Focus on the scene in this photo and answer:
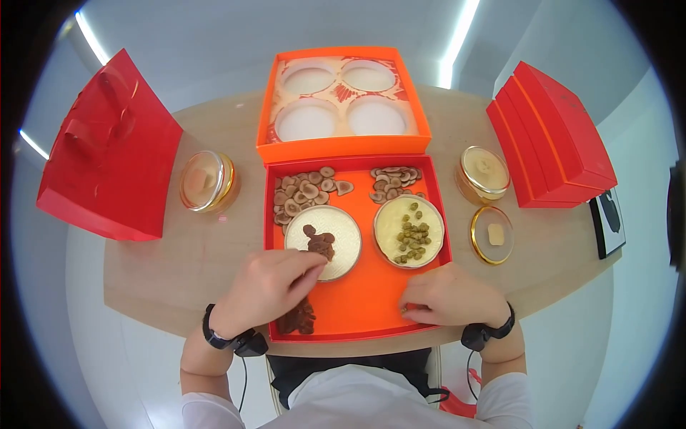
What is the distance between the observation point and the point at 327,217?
0.340 meters

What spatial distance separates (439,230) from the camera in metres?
0.338

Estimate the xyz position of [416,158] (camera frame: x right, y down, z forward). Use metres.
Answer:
(0.125, -0.104, 0.380)

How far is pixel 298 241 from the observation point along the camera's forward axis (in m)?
0.330

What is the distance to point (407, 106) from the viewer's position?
0.394 m

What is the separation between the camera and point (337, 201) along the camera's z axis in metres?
0.382

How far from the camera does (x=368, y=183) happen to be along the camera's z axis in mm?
392

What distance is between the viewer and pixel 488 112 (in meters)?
0.466

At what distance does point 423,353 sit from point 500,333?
30.1 cm

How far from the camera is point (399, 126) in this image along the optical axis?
0.388 m

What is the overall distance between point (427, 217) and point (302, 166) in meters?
0.228

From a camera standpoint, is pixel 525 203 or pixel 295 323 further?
pixel 525 203

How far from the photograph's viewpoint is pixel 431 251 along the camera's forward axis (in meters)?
0.329

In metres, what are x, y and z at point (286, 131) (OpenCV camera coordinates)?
(-0.116, -0.159, 0.386)

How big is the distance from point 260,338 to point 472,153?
1.592 feet

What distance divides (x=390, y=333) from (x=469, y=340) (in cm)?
12.4

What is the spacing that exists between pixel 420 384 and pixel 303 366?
31.3 centimetres

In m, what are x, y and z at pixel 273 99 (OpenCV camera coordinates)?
(-0.149, -0.231, 0.380)

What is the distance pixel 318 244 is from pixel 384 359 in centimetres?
33.1
